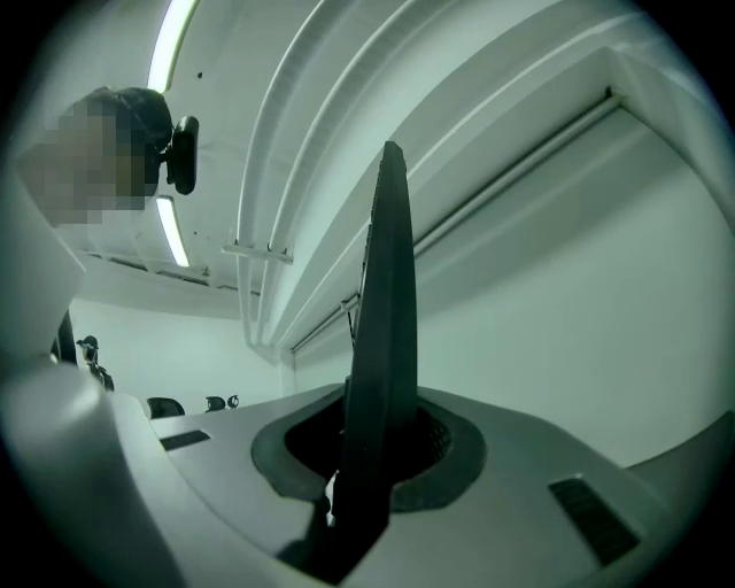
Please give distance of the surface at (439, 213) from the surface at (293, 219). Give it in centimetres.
69.5 centimetres
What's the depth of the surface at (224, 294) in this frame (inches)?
107.9 inches
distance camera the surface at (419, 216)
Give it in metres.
0.646 metres
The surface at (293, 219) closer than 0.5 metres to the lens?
no
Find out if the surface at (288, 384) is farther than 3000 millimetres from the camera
no
